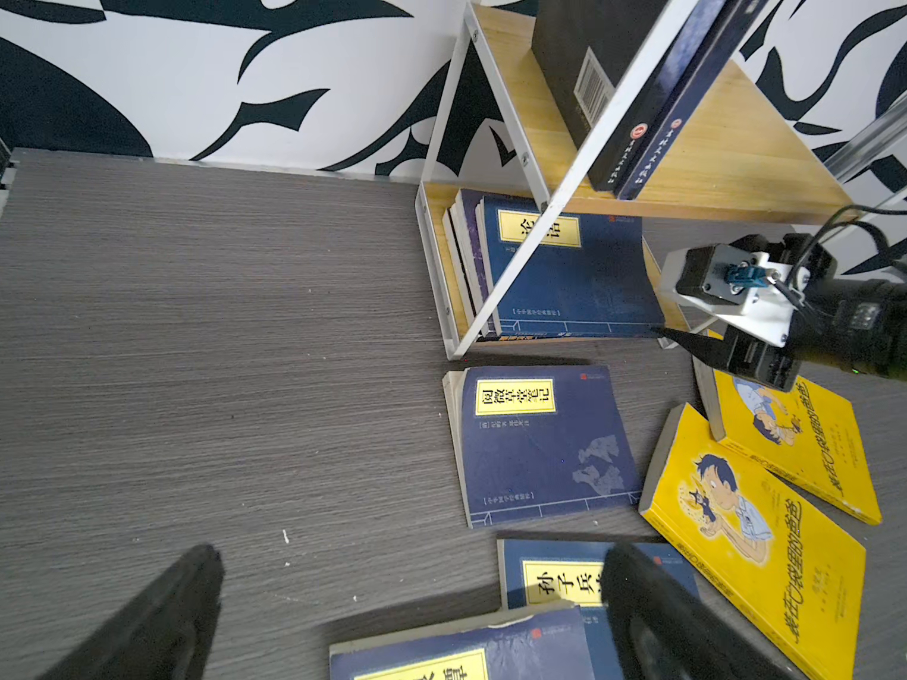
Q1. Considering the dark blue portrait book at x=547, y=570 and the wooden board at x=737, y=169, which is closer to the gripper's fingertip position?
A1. the dark blue portrait book

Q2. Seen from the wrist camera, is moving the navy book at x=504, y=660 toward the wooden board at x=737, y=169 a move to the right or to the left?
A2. right

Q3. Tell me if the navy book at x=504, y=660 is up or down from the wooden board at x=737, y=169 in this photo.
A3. down

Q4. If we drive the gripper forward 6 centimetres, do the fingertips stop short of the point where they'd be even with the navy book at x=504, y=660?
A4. yes

